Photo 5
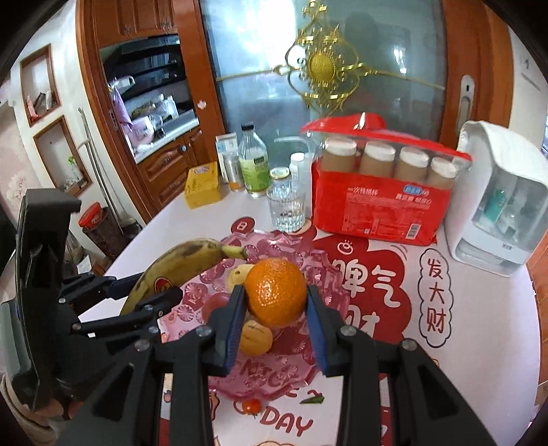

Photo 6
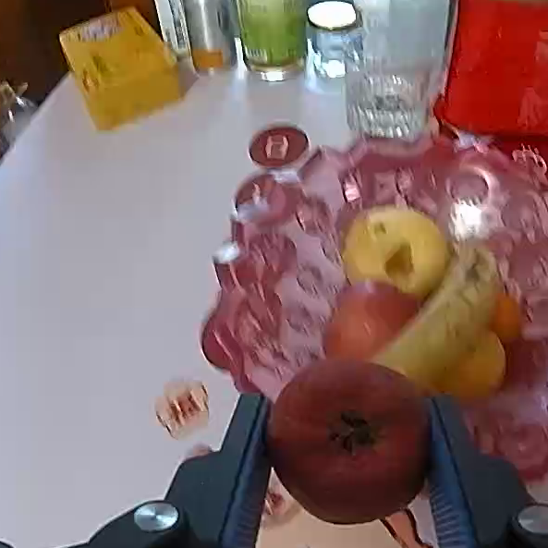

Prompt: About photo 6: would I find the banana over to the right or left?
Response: right

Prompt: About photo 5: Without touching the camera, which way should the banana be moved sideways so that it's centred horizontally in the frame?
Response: right

